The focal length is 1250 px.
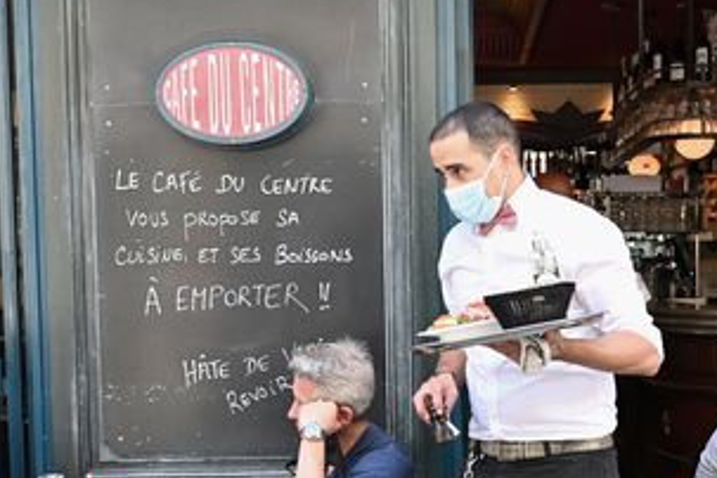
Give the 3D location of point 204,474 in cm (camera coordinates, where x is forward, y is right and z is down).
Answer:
(387, -48, 73)

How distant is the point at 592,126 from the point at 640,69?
304 centimetres

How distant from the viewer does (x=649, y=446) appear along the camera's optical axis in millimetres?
7017

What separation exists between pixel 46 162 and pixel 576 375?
188cm

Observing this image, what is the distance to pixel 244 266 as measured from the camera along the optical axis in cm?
395

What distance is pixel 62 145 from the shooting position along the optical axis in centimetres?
400

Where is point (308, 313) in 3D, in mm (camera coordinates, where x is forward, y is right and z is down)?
(3926, -153, 235)

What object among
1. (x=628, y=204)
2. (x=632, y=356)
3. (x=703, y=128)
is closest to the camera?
(x=632, y=356)

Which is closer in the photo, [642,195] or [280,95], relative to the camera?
[280,95]

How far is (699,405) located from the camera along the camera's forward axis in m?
6.36

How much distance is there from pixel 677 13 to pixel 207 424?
7.28 m

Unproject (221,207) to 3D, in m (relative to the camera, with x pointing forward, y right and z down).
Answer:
(3.95, -0.42, -0.09)

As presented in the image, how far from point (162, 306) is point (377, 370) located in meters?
0.70

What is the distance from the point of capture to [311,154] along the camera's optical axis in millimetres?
3948

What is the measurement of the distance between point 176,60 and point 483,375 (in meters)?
1.48

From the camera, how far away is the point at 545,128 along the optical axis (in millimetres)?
12844

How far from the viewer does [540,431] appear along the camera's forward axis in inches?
118

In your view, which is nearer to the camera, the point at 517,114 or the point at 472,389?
the point at 472,389

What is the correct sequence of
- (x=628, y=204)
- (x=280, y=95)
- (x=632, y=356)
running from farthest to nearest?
(x=628, y=204) > (x=280, y=95) > (x=632, y=356)

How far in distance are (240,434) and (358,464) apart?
69cm

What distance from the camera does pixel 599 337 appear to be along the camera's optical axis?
2.89 m

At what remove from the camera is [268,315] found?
12.9 feet

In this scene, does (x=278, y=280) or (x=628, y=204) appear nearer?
(x=278, y=280)
